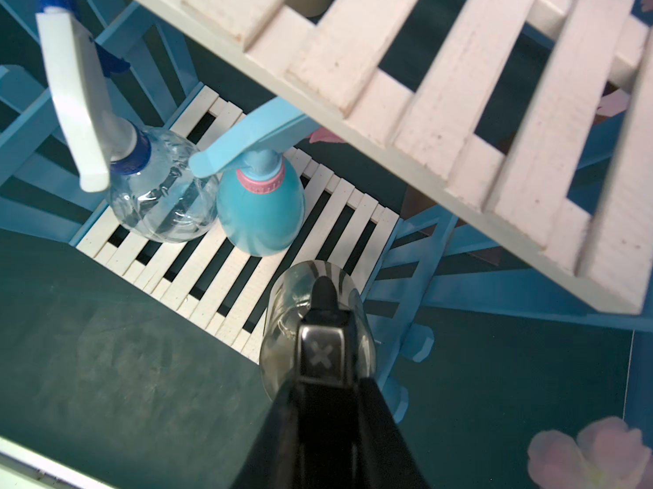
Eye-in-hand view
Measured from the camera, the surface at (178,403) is 295 mm away.
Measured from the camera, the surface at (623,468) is 115 mm away.
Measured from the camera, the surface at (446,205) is 89 mm away.
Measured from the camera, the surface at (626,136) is 97 mm away.
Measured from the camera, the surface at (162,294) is 305 mm away.
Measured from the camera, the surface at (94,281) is 298 mm away.
